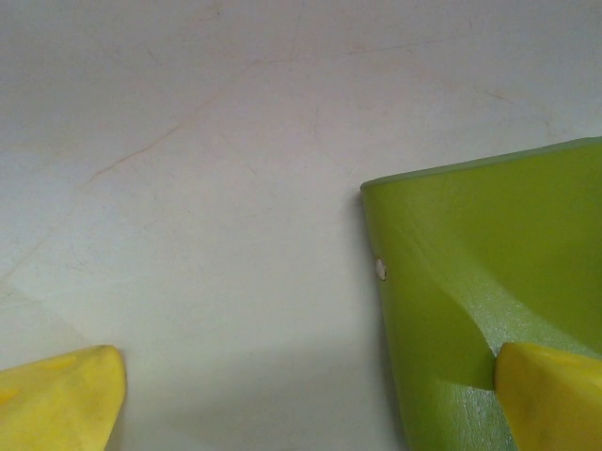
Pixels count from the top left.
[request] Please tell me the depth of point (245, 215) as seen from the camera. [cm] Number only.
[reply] 9.8
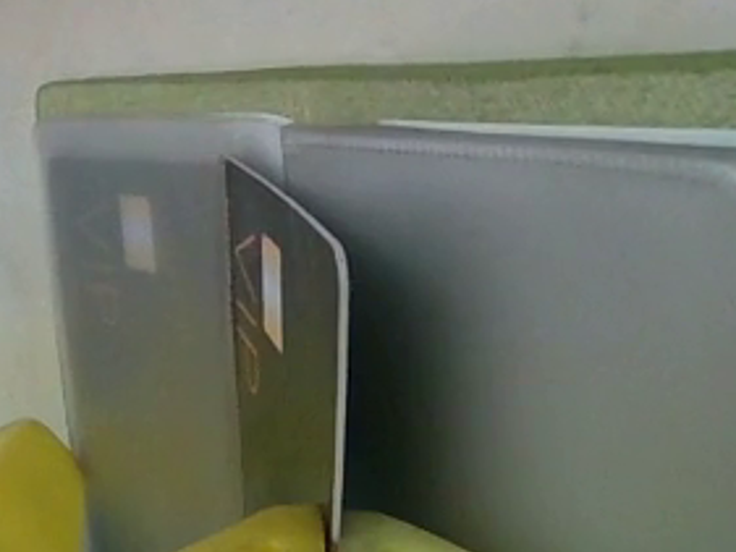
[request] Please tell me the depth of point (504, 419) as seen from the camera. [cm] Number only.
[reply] 9.8
